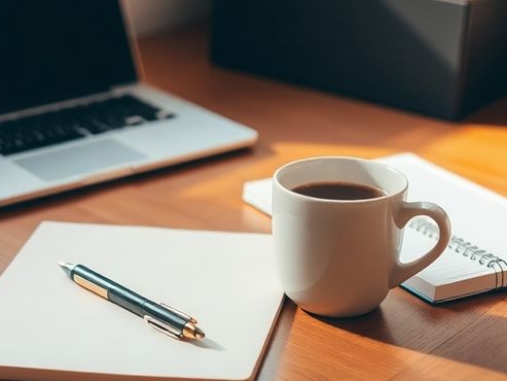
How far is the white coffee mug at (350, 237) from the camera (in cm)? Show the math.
Opposite edges: (272, 235), (451, 235)
Physical size ≈ 12.3 cm
Size in the image = 451 - 272 = 179 px
Focal length ≈ 1060 px
Depth = focal length · physical size / size in the image = 1060 · 12.3 / 179 = 72.8 cm
